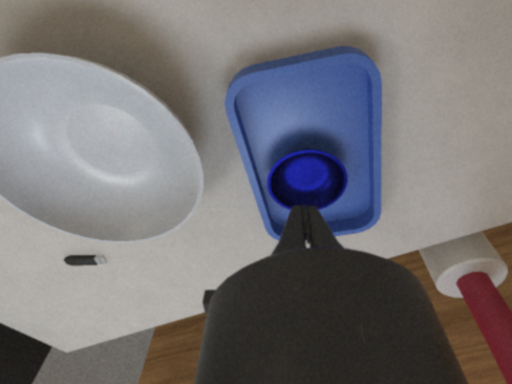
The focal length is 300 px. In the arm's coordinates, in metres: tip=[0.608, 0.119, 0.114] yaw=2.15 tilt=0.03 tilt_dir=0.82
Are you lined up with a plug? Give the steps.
Plug: at (85, 260)
Where the gripper would land: (291, 107)
Error right in the image ≈ -0.259 m
Error up in the image ≈ -0.214 m
Image right, in the arm's axes = (cos(yaw), sin(yaw)) = (cos(2.15), sin(2.15)) = (-0.547, 0.837)
Image up, in the arm's axes = (-sin(yaw), cos(yaw)) = (-0.837, -0.547)
Move = error right × image right + error up × image up = -0.259 × (-0.547, 0.837) + (-0.214) × (-0.837, -0.547) = (0.321, -0.100) m
Target = tip + move = (0.608, 0.119) + (0.321, -0.100) = (0.929, 0.019) m
Distance to move = √(0.321² + (-0.100)²) = 0.336 m
Lined up (within 0.02 m)? 0.336 ≥ 0.02, so no
